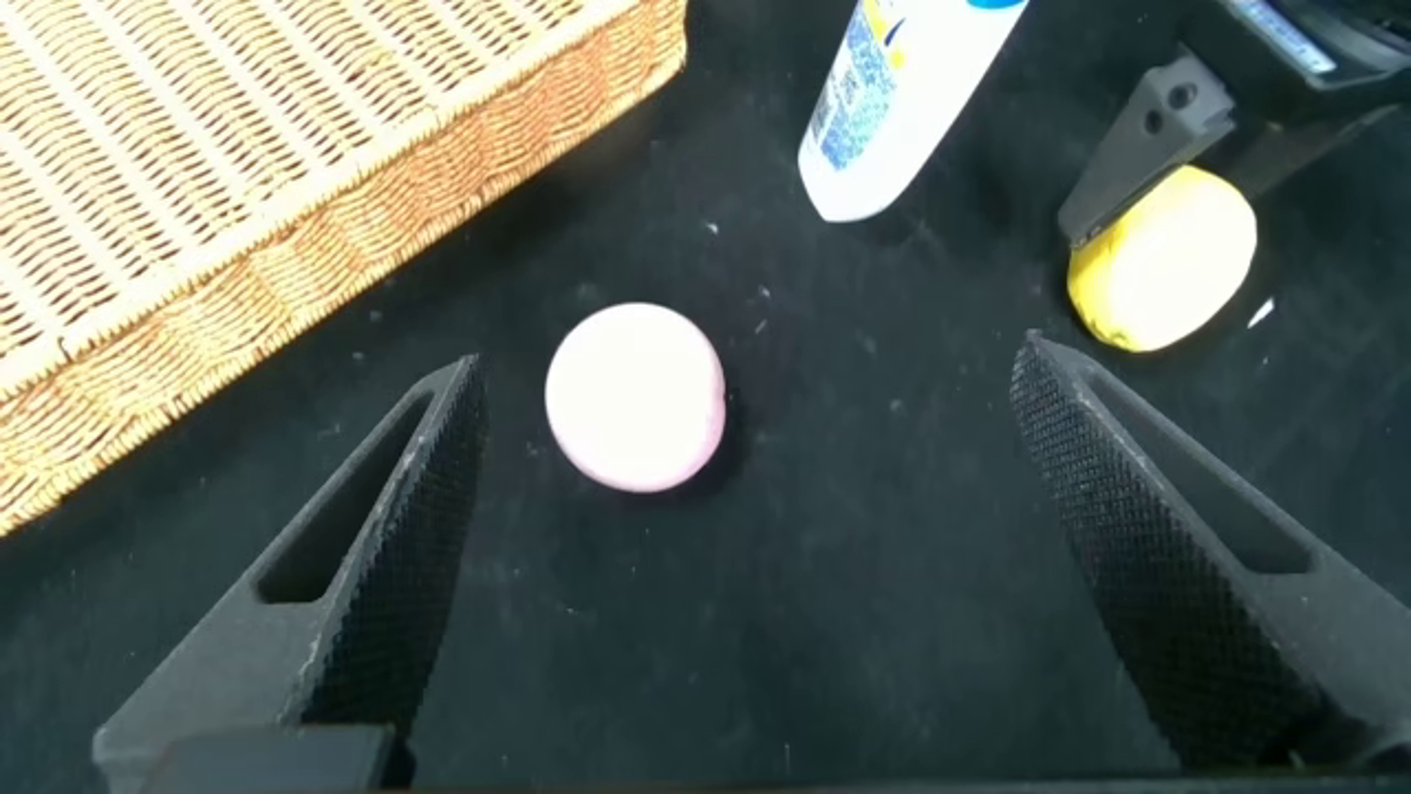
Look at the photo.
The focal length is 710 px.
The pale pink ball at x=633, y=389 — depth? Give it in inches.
Looks like 9.9 in.
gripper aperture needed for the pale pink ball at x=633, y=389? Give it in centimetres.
About 6.4 cm, judging by the image.
